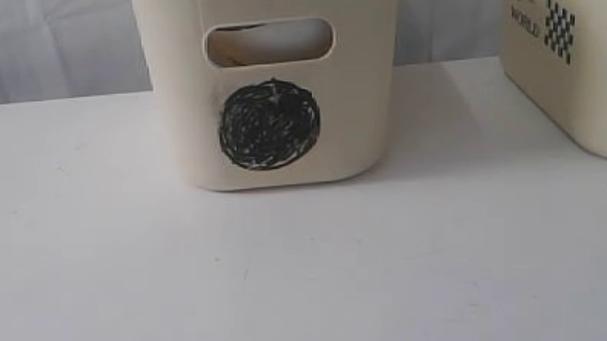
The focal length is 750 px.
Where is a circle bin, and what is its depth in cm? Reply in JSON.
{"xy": [285, 119], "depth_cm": 48.7}
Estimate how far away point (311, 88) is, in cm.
47.3
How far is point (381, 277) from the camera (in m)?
0.43
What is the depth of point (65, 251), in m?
0.49
